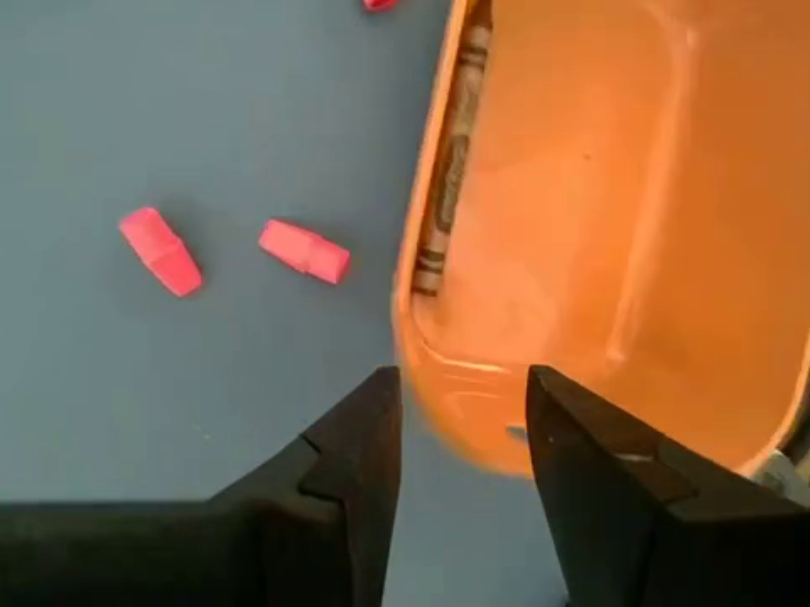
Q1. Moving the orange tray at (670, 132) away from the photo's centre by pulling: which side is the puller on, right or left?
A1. Right.

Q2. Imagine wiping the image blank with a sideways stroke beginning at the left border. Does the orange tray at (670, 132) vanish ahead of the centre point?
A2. No.

